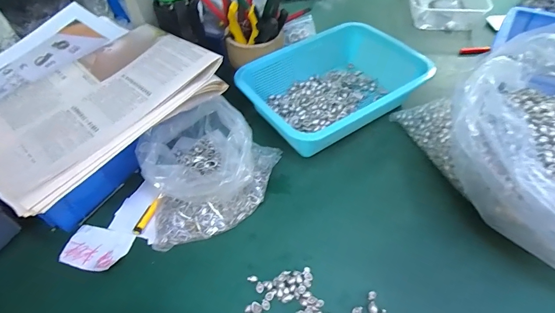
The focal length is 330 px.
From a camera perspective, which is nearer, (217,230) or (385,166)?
(217,230)

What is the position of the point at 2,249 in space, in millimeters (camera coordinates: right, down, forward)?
(-341, 115, 415)

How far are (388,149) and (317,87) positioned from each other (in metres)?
0.162

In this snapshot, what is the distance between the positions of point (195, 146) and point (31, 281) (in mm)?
248

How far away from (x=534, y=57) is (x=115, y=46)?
547 millimetres

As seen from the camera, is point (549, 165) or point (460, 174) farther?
point (460, 174)

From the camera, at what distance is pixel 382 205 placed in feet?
1.447

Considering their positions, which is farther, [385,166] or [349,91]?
[349,91]

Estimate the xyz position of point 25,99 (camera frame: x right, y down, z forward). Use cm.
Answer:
(-33.0, -7.4, 43.8)

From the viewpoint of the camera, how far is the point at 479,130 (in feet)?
1.147

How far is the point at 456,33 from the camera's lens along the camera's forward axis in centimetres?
67.9

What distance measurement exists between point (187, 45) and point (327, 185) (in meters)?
0.275

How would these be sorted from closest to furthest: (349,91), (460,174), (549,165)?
(549,165) → (460,174) → (349,91)

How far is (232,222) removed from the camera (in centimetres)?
41.8

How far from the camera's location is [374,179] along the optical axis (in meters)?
0.470

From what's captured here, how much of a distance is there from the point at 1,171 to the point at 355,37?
0.539 meters

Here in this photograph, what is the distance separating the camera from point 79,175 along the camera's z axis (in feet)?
1.185

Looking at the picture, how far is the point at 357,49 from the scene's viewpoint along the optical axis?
0.597 meters

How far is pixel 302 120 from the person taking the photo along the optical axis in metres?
0.522

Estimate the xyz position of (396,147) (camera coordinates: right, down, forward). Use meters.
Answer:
(0.178, -0.014, 0.500)

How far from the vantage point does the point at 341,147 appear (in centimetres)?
50.5

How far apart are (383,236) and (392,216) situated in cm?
3.2

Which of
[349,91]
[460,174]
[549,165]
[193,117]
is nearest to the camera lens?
[549,165]
